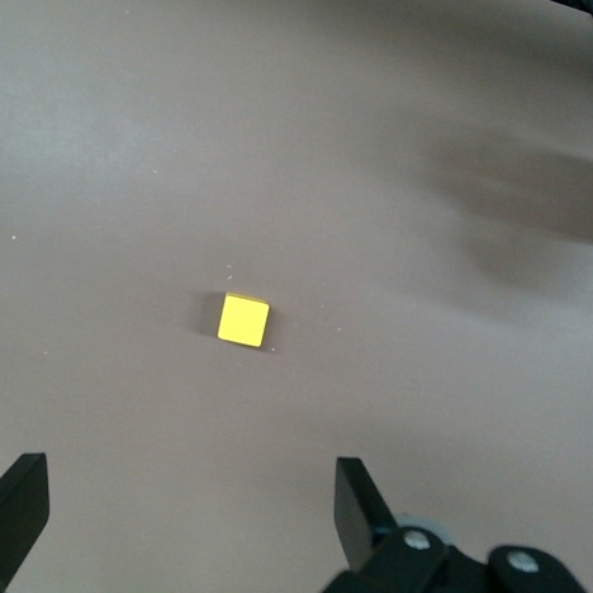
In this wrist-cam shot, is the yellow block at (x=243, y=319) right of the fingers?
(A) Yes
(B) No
A

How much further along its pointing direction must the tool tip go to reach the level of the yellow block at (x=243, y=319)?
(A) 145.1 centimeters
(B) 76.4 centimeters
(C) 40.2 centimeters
C

